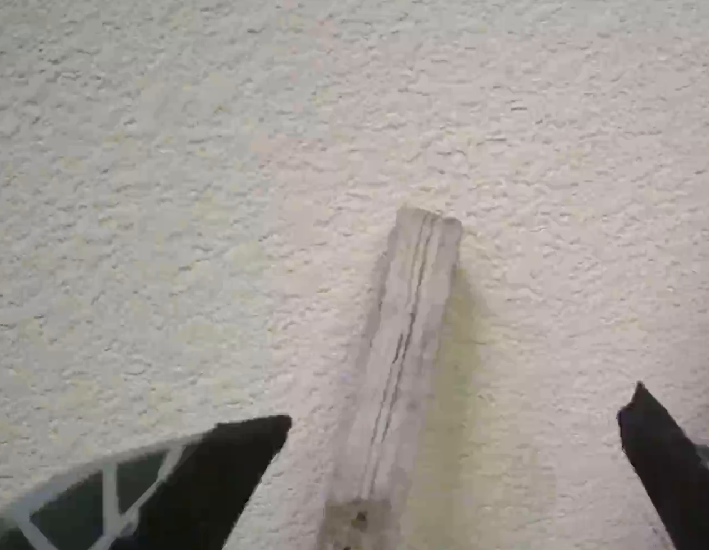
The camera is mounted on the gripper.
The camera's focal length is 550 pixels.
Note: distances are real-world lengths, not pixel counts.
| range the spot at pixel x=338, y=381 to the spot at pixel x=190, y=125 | 9 cm |
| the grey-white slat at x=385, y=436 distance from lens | 13 cm |
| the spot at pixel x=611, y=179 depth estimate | 16 cm |
